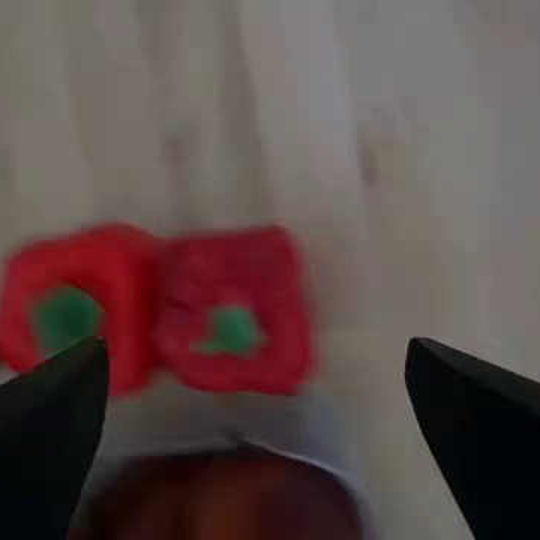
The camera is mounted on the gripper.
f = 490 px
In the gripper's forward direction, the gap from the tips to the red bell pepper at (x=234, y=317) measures 0.063 m.
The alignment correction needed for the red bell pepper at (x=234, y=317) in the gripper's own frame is 0.004 m to the left and 0.021 m down.
